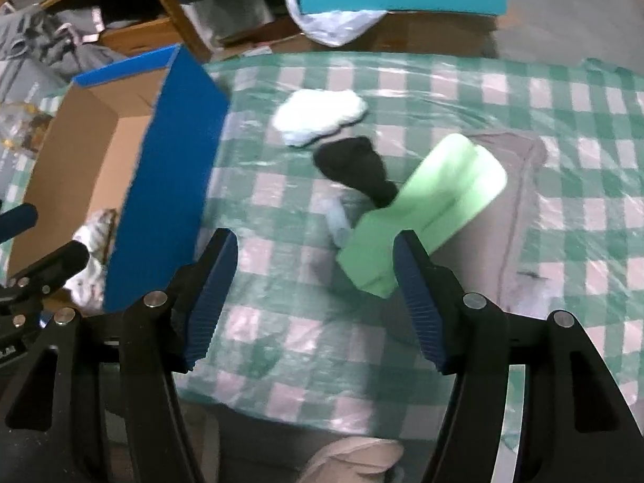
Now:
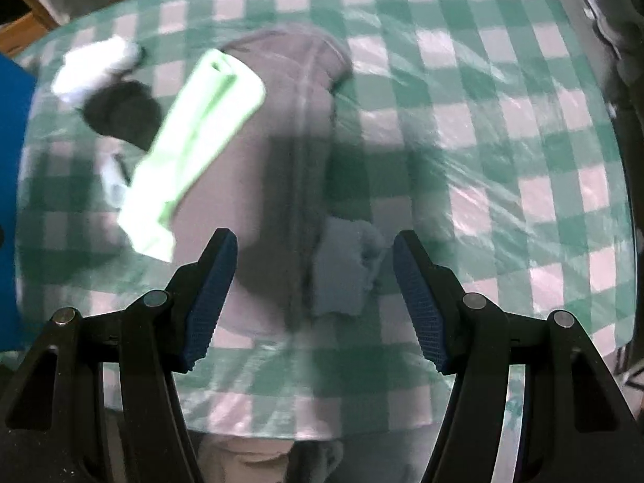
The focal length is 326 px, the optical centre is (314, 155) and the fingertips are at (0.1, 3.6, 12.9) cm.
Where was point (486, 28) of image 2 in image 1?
[621, 140]
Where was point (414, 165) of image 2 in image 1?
[568, 241]
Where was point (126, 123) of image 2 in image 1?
[365, 176]
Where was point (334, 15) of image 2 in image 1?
[525, 114]
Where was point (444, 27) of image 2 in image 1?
[595, 136]
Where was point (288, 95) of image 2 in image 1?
[514, 184]
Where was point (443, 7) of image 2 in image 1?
[595, 119]
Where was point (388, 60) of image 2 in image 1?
[559, 159]
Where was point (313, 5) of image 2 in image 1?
[512, 104]
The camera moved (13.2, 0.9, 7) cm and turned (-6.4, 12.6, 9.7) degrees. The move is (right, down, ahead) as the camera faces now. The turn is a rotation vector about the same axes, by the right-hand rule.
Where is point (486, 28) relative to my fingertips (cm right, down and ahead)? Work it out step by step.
In image 1: (621, 140)
Lens distortion: too large to triangulate
Depth ≈ 25.1 cm
Right of the camera ≈ 15.7 cm
Down from the camera ≈ -11.6 cm
From the fingertips = (right, down, depth) − fingertips = (15.7, -11.6, 25.1) − (0.1, 3.6, 12.9) = (15.6, -15.2, 12.2) cm
Between the fingers? no
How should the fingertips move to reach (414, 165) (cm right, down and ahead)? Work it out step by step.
In image 1: (568, 241)
Lens distortion: too large to triangulate
Depth ≈ 23.4 cm
Right of the camera ≈ 7.4 cm
Down from the camera ≈ 0.7 cm
From the fingertips = (right, down, depth) − fingertips = (7.4, 0.7, 23.4) − (0.1, 3.6, 12.9) = (7.3, -2.9, 10.5) cm
Between the fingers? no
